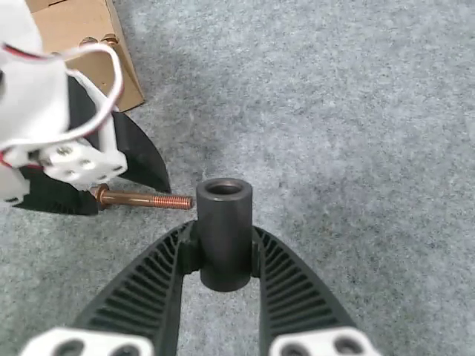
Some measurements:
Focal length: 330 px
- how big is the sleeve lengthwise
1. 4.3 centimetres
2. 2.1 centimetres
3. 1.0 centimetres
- 1. 4.3 centimetres
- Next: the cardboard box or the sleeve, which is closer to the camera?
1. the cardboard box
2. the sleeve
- 2. the sleeve
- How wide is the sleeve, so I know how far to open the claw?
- 2.0 centimetres
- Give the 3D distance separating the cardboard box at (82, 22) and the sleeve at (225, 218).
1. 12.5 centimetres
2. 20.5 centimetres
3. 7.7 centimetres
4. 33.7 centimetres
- 4. 33.7 centimetres
